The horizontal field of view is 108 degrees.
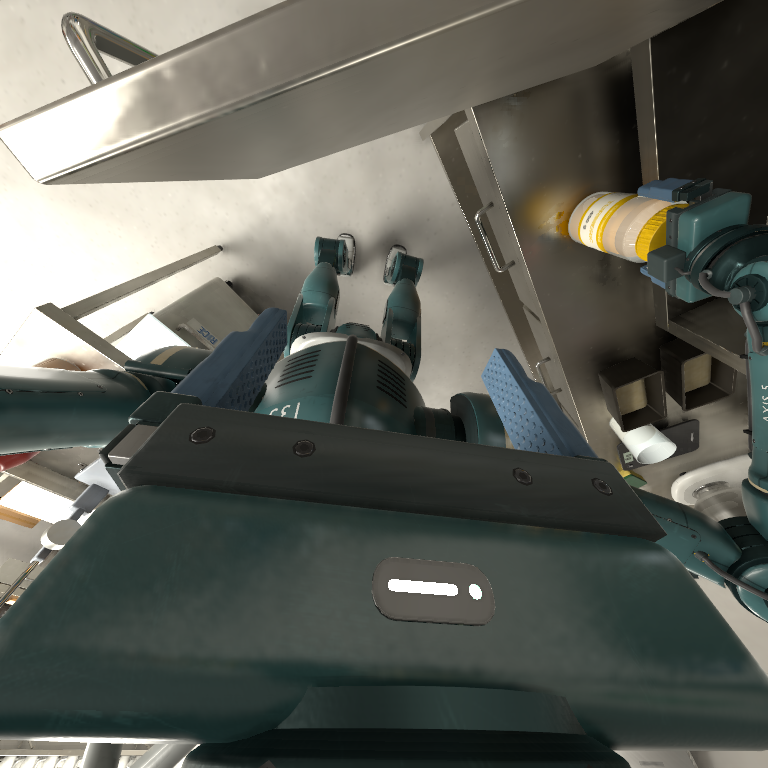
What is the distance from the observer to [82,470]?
38.54 inches

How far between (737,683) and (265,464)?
0.081 metres

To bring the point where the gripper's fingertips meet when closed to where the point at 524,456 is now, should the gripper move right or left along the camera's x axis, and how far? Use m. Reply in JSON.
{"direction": "right", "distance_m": 0.032}

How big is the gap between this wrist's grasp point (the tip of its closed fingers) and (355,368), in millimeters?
215

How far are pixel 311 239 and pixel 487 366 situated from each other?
1455 mm

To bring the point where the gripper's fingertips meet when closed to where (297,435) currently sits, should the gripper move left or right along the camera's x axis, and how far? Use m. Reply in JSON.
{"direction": "left", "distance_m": 0.023}

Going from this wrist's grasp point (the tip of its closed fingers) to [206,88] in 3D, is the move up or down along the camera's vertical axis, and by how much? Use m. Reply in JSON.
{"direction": "up", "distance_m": 0.132}

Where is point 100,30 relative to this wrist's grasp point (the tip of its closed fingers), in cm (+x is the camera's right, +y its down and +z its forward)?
(-18.2, -20.1, 2.3)

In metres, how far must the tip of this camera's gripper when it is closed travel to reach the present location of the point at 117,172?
0.228

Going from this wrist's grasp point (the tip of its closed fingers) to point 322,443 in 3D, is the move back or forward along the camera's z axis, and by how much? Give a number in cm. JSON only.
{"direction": "back", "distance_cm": 9.0}

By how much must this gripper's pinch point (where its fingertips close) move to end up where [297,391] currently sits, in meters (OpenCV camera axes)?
(-0.109, 0.030, 0.183)

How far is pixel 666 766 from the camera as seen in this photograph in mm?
1066

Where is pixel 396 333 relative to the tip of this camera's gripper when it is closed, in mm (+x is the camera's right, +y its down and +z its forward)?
(35, -136, 707)

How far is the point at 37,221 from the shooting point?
4.338 feet

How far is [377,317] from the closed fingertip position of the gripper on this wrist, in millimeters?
1499

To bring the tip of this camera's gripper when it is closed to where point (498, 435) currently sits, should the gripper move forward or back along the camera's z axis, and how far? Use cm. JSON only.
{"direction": "forward", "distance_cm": 19.7}

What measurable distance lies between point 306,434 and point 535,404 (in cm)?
9.5

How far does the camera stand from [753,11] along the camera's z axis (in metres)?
0.332

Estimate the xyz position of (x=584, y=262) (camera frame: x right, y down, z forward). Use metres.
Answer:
(0.416, -0.252, 0.574)

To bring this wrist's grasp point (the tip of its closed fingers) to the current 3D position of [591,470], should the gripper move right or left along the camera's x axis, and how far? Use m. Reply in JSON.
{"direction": "right", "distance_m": 0.049}
